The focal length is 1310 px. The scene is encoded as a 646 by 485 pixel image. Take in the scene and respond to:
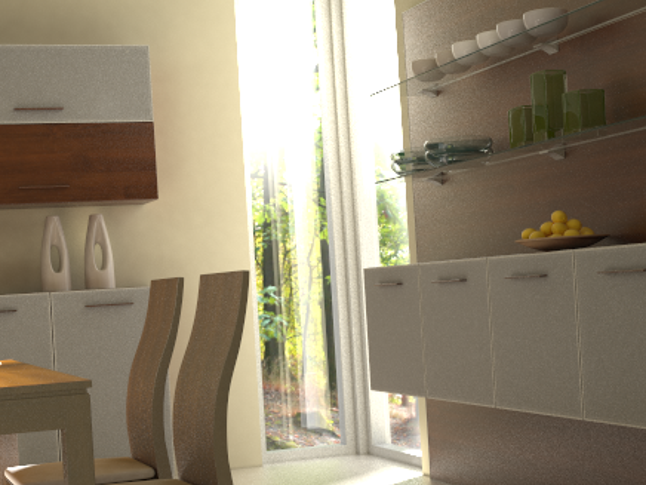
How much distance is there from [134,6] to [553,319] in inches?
136

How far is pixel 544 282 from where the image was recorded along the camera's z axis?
4.56 metres

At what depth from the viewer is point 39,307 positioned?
21.1 feet

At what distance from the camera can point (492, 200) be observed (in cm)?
562

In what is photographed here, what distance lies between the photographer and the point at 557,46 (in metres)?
5.07

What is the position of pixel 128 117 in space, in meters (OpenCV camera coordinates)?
(-0.99, -0.63, 6.65)

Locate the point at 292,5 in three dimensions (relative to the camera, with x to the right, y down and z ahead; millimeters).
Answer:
(-173, -1340, 7484)

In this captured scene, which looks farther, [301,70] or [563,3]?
[301,70]

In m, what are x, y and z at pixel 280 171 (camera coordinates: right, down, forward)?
(-0.24, -0.40, 7.41)

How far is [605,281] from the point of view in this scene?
4204 mm

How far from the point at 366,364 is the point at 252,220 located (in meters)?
1.03

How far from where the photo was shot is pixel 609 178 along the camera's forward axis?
477 centimetres

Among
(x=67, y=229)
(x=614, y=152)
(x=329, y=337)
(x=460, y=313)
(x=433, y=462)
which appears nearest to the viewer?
(x=614, y=152)

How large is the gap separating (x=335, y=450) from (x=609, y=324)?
136 inches

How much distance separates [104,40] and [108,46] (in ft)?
1.17

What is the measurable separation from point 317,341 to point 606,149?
2987 mm

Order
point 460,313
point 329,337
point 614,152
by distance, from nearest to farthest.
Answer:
point 614,152 < point 460,313 < point 329,337

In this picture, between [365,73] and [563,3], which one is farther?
[365,73]

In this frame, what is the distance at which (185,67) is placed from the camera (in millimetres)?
7127

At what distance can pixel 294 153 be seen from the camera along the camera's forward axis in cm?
744

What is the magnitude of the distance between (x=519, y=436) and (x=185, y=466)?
235 centimetres

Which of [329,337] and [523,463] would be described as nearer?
[523,463]

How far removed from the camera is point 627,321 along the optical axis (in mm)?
4096
